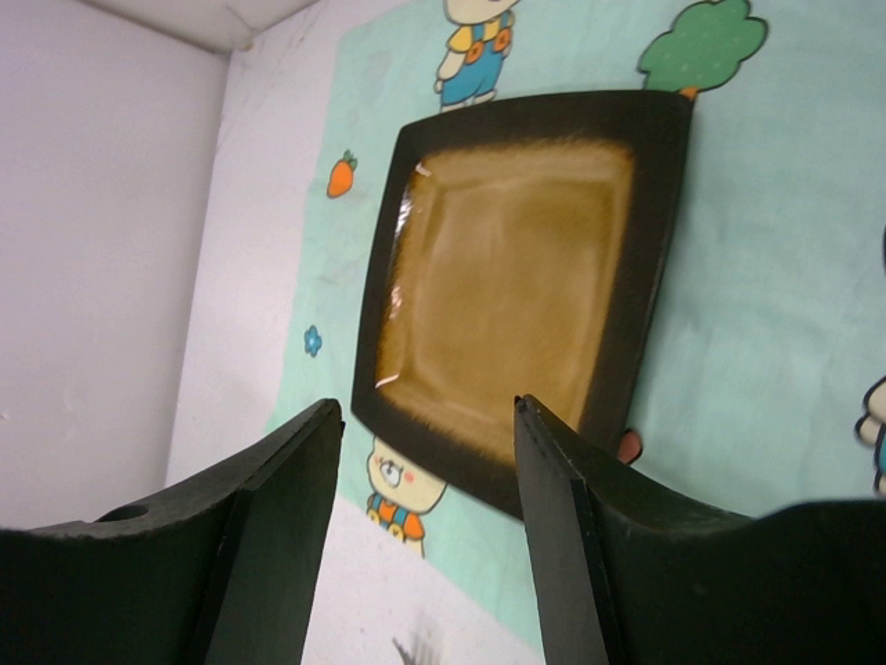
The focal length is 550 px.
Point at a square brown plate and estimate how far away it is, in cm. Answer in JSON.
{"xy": [528, 214], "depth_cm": 28.1}
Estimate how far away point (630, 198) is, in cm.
22.7
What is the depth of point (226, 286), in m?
0.614
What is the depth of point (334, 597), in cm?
40.1
